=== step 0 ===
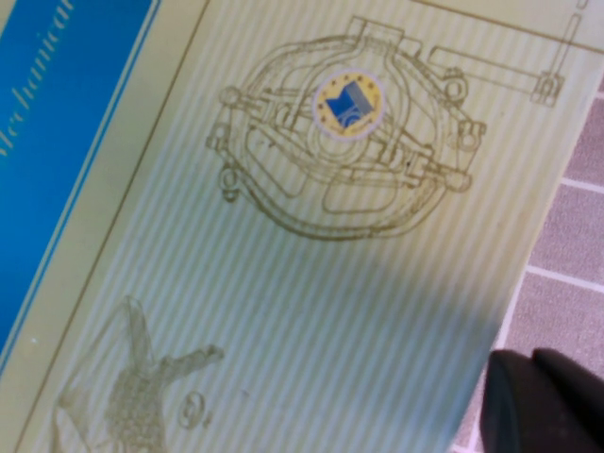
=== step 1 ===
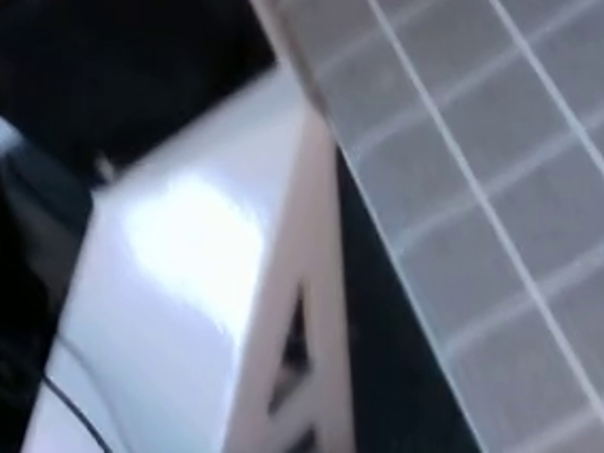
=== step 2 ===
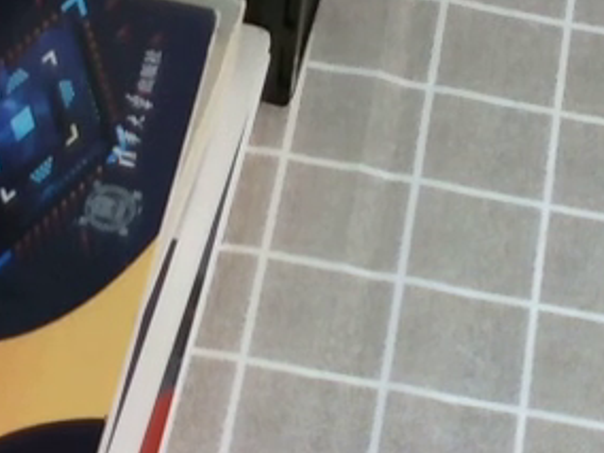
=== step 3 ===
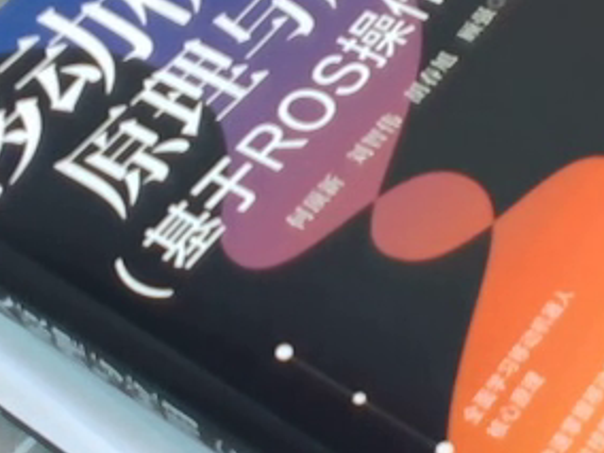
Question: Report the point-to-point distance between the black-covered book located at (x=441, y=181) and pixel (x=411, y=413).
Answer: Straight line: 5.3 centimetres.

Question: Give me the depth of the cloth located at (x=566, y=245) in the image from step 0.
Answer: Somewhere near 23.7 centimetres.

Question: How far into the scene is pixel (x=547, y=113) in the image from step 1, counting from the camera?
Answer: About 41.9 centimetres from the camera.

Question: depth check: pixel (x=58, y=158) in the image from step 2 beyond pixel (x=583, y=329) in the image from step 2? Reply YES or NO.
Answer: NO.

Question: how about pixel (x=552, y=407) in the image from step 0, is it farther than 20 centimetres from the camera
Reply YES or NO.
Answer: NO.

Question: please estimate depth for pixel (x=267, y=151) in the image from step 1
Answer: Approximately 47.3 centimetres.

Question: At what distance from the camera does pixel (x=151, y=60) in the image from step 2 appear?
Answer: 35.4 centimetres or so.

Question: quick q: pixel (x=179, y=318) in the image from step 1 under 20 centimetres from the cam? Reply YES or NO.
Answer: NO.

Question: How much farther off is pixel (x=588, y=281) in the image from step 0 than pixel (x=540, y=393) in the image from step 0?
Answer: That's about 13.8 centimetres.

